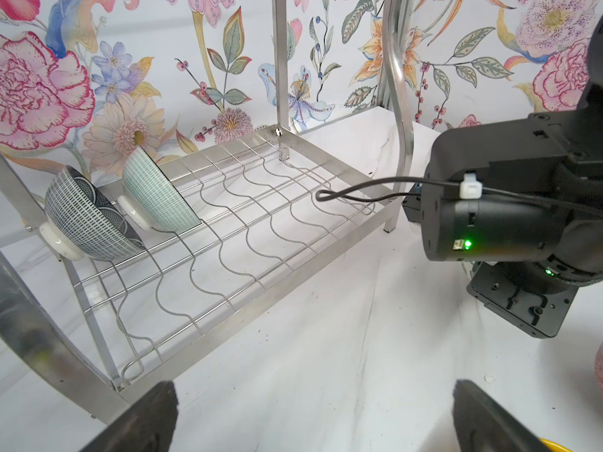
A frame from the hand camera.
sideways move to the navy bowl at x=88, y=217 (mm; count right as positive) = -222
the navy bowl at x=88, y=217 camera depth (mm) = 284
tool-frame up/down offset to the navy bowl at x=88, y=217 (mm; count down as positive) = 25
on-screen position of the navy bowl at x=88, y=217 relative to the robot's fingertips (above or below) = above
